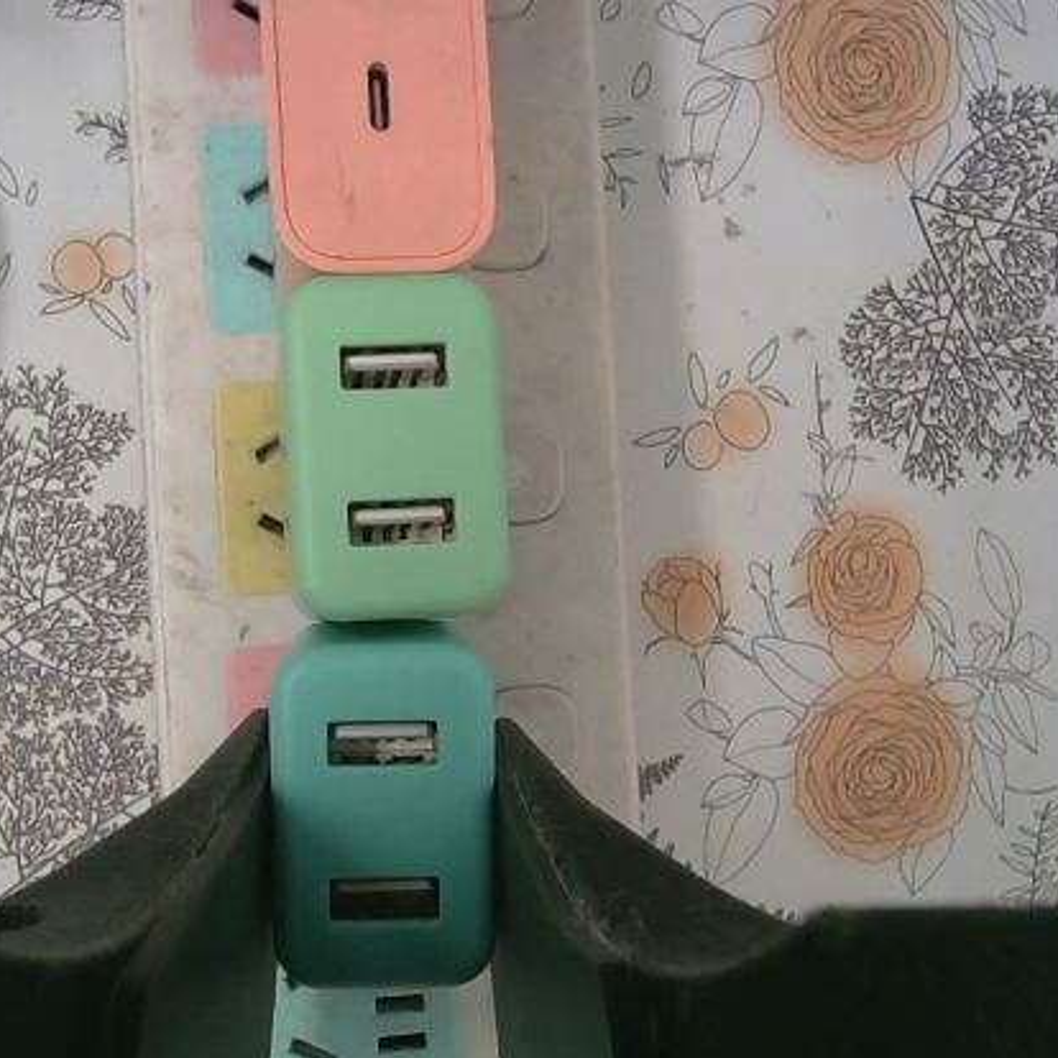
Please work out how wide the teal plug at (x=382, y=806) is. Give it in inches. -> 1.0 in
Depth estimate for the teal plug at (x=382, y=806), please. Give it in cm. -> 11.3 cm
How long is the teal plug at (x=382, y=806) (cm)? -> 4.2 cm
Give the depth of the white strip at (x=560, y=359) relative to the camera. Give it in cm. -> 17.3 cm
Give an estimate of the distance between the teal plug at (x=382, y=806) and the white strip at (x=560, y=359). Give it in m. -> 0.094 m
